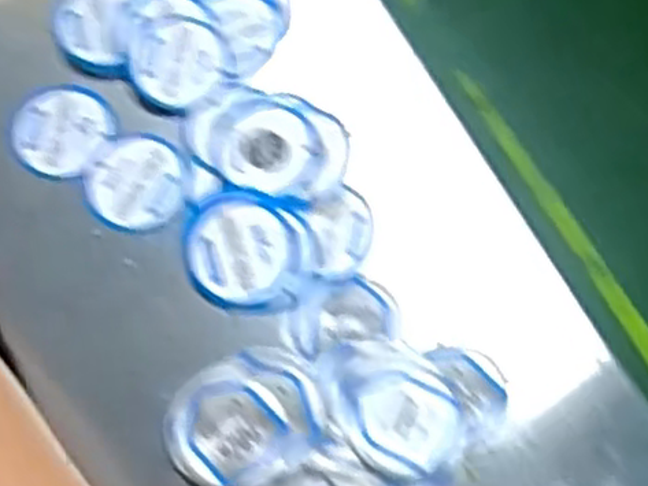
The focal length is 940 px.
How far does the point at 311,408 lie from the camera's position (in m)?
0.400

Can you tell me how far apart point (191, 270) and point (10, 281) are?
8.8cm

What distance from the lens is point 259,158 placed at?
0.442 m

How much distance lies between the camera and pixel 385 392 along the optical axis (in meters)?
0.403

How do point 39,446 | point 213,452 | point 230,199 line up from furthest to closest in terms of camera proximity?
point 230,199 → point 213,452 → point 39,446

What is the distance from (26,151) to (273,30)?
136 mm

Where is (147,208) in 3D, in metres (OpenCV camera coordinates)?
(-0.083, -0.016, 0.437)

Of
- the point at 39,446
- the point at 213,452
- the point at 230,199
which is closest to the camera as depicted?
the point at 39,446

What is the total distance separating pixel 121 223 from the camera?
43.6cm

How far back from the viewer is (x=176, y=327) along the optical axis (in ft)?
1.410

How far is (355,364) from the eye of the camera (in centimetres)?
41.0

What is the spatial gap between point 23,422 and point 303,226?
6.09 inches

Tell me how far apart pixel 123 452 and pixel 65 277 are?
0.086 meters

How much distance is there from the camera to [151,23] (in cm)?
46.1

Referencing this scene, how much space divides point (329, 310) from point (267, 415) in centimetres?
5.6

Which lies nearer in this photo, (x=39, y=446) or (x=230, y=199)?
(x=39, y=446)

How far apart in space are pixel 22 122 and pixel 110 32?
0.205 feet

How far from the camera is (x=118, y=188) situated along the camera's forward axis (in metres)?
0.442

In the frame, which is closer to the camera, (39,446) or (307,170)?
(39,446)

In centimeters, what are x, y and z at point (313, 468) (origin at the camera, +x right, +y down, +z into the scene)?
(-0.5, 9.3, 39.0)

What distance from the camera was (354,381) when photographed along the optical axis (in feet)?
1.329

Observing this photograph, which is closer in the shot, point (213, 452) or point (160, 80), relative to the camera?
point (213, 452)

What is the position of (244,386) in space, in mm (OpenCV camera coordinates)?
(-34, 62, 406)
